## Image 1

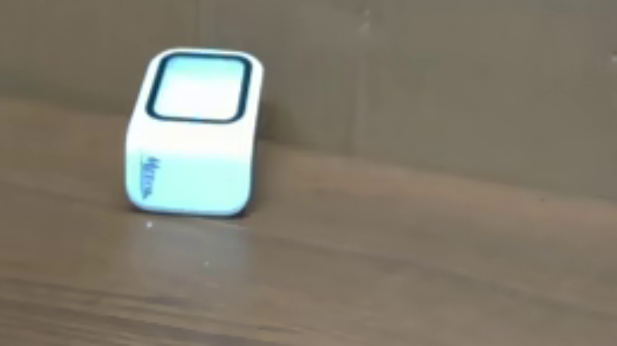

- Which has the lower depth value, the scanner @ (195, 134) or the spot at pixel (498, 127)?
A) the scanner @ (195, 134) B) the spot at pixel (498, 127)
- A)
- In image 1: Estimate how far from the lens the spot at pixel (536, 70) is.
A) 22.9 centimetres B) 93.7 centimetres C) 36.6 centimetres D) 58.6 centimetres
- D)
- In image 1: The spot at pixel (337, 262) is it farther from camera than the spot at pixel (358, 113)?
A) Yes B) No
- B)
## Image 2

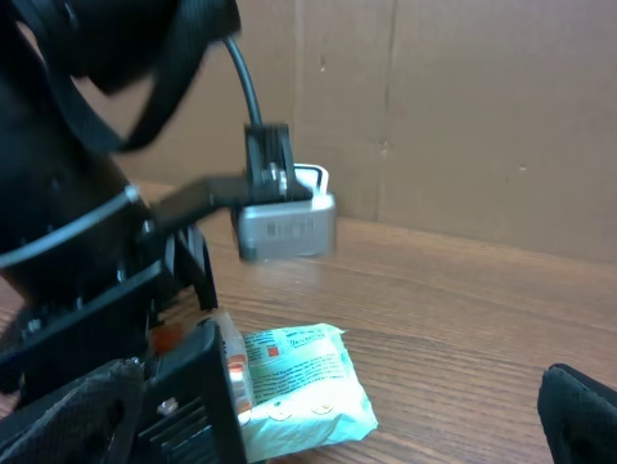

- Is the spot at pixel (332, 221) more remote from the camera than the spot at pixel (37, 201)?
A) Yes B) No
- A)
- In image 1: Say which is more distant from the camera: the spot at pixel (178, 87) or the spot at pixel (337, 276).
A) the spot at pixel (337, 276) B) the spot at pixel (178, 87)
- B)
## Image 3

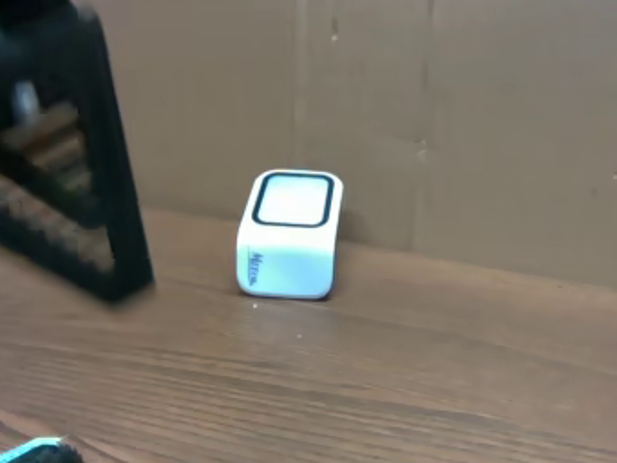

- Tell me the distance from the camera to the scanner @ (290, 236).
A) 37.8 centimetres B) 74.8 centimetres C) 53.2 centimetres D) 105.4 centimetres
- C)
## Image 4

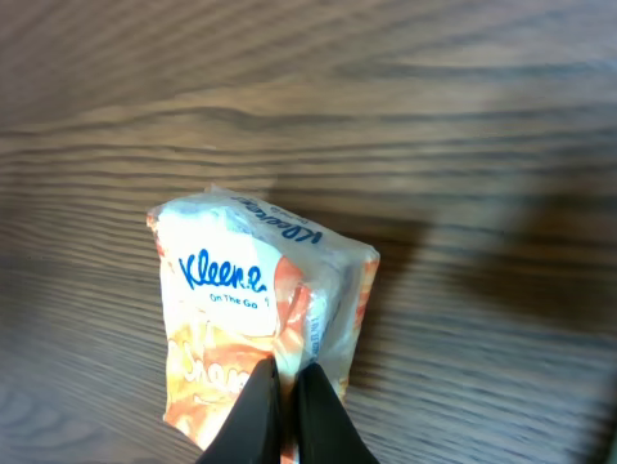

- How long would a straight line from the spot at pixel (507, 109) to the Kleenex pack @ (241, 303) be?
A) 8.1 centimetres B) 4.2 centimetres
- A)
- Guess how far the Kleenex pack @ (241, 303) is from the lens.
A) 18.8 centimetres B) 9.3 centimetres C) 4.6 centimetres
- B)
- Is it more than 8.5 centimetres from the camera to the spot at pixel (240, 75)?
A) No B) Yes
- B)
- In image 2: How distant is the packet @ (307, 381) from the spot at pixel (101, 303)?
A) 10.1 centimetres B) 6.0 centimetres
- A)
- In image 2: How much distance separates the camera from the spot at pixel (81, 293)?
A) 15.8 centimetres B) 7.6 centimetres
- A)
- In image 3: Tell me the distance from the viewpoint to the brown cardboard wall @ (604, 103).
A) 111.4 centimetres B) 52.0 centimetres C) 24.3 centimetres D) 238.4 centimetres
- B)
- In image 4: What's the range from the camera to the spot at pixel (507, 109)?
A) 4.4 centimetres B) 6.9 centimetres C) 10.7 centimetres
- C)
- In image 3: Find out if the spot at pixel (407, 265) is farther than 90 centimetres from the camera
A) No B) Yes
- A)
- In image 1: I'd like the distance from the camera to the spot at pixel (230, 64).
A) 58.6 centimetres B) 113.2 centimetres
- A)
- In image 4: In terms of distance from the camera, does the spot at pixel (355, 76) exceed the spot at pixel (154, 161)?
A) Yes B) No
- B)
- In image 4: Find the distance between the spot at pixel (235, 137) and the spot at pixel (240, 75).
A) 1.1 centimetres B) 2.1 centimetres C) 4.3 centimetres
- B)
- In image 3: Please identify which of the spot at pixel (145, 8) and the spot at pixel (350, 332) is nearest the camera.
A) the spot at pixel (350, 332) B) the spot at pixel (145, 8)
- A)
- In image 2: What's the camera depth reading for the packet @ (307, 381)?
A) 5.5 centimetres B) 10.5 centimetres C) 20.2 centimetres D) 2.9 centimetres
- C)
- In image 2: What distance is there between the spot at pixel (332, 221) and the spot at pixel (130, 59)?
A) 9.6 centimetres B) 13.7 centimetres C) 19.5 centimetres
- A)
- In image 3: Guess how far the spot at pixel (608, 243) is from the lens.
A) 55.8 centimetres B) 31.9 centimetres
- A)
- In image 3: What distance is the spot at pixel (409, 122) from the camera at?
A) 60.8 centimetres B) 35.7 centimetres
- A)
